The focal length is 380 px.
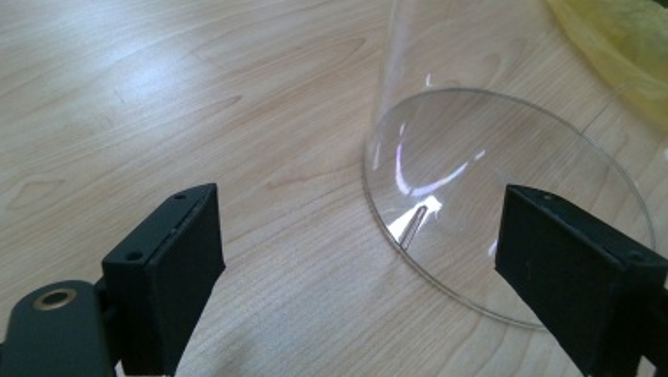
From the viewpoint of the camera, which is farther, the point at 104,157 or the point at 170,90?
the point at 170,90

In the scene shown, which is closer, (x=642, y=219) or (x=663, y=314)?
(x=663, y=314)

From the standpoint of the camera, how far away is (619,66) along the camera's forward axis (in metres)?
0.265

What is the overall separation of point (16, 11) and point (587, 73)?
36.6 cm

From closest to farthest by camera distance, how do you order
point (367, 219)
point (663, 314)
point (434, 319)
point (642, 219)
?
point (663, 314)
point (434, 319)
point (367, 219)
point (642, 219)

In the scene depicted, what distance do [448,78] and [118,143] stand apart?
0.611 feet

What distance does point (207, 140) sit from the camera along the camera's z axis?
18.0 centimetres

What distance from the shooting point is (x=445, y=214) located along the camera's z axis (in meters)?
0.173

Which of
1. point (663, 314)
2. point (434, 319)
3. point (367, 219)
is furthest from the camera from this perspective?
point (367, 219)

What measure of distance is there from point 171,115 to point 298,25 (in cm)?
11.0

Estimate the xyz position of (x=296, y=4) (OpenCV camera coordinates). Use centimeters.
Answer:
(-2.6, -12.9, 26.5)

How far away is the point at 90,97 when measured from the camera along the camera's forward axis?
0.187 meters

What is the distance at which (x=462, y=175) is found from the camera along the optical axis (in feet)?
0.617

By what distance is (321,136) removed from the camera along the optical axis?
0.192 meters

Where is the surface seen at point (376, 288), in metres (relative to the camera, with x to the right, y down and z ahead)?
(0.016, 0.038, 0.148)

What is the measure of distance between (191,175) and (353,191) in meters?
0.073

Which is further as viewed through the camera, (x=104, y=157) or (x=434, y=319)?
(x=104, y=157)

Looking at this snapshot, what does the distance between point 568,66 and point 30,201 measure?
1.042 ft

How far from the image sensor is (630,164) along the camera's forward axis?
21.0 centimetres

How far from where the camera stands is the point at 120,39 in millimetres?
217

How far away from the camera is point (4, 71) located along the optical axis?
0.190 meters

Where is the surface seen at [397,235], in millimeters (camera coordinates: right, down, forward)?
(27, 20, 163)

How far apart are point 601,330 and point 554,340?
0.090 meters
